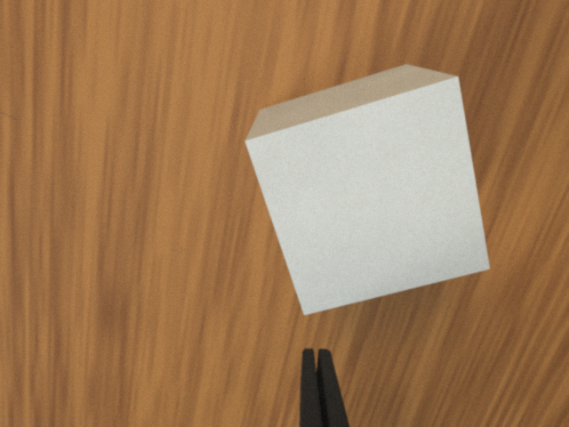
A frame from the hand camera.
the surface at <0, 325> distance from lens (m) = 0.156
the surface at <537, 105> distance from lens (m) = 0.126
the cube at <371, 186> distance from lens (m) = 0.092
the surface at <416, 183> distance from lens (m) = 0.092
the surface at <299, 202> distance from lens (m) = 0.094
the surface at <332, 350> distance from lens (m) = 0.157
